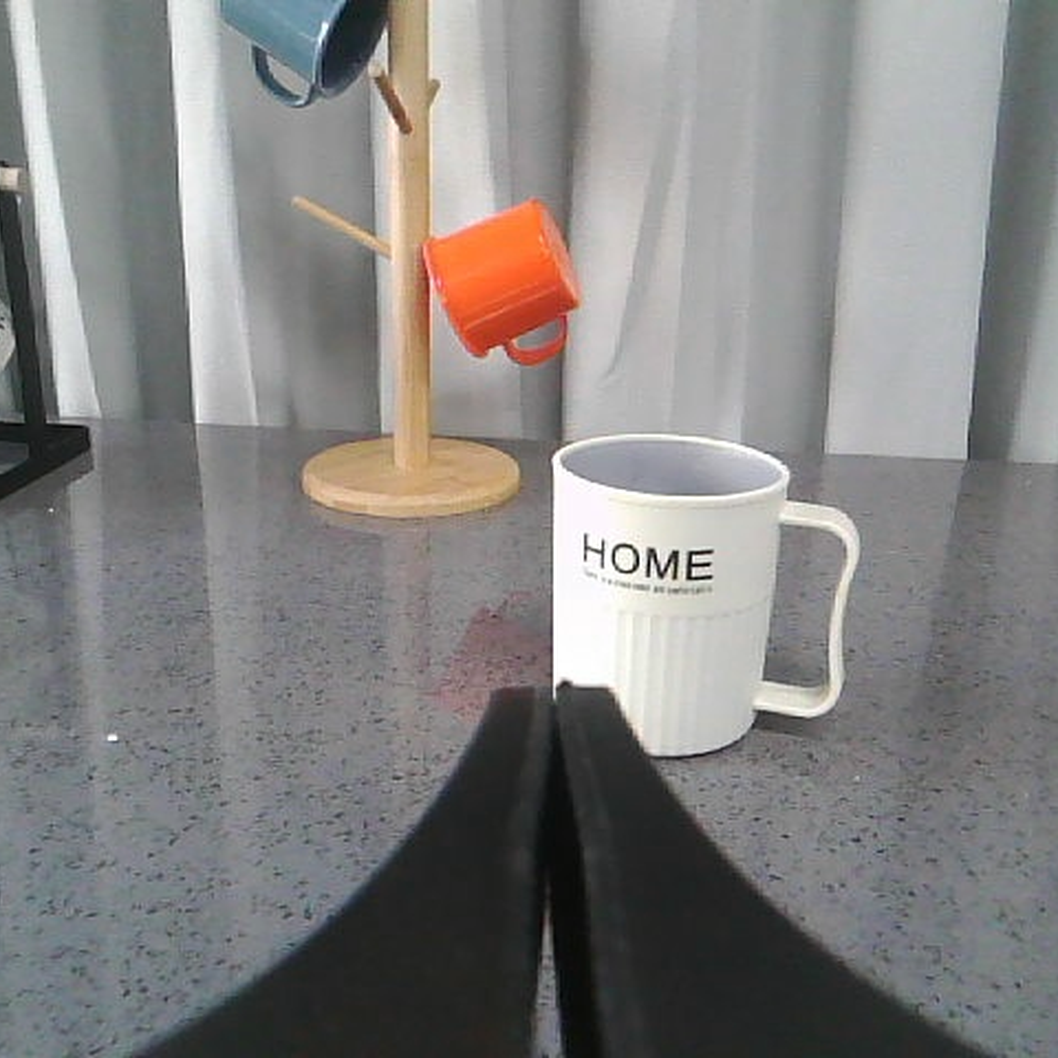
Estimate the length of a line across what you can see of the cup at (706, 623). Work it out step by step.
Actual size ≈ 11.6 cm
Edges: (706, 439), (706, 750)
Size in pixels = 750 - 439 = 311 px
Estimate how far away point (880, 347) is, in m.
0.73
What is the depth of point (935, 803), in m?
0.36
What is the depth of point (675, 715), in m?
0.37
